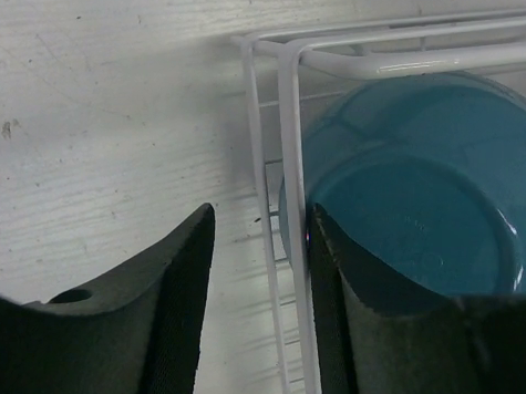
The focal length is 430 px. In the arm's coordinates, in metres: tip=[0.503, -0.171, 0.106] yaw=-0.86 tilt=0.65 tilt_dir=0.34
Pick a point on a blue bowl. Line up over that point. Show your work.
Blue bowl: pixel (440, 169)
Going straight down, the gripper lands at: (216, 165)
Error right in the image: about 0.062 m
Error up in the image: about 0.022 m
Image right, in the arm's axes = (cos(yaw), sin(yaw)) = (cos(-0.86), sin(-0.86)) = (0.652, -0.758)
Image up, in the arm's axes = (-sin(yaw), cos(yaw)) = (0.758, 0.652)
Move = error right * image right + error up * image up = 0.062 * (0.652, -0.758) + 0.022 * (0.758, 0.652) = (0.057, -0.033) m
New position = tip + move = (0.503, -0.171) + (0.057, -0.033) = (0.560, -0.204) m
Distance to move = sqrt(0.057^2 + (-0.033)^2) = 0.066 m
Already lined up (within 0.02 m)? 0.066 >= 0.02, so no
